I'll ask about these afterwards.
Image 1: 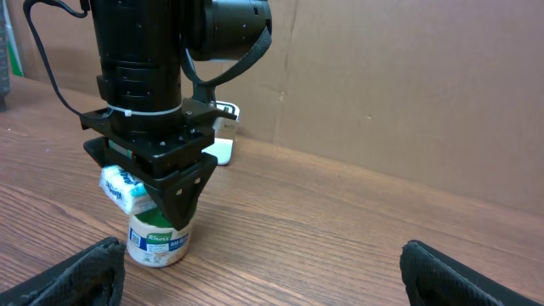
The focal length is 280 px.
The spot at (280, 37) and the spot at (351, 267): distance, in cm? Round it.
~45 cm

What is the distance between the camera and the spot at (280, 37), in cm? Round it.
~57 cm

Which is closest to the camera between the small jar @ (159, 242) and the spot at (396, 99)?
The small jar @ (159, 242)

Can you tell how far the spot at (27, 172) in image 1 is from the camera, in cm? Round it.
~41 cm

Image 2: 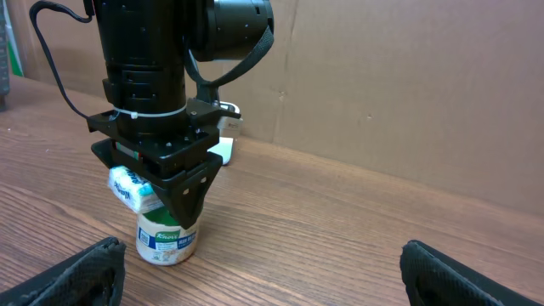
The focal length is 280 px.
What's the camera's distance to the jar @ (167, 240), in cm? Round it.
~27 cm

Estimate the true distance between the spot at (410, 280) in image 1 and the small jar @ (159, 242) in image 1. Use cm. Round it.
~24 cm

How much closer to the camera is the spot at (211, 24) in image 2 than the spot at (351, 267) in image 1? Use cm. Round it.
15 cm

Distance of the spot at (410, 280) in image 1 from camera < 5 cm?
No

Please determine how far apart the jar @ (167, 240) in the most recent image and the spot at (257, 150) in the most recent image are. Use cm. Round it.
~36 cm

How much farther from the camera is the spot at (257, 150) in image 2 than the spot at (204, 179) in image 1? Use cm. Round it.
36 cm

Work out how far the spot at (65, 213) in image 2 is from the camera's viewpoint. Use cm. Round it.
~35 cm

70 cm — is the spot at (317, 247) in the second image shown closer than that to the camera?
Yes

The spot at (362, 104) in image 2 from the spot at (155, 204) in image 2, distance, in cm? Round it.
~47 cm

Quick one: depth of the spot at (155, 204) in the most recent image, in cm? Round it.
~24 cm

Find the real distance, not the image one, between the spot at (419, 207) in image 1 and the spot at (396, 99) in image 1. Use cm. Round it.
~22 cm

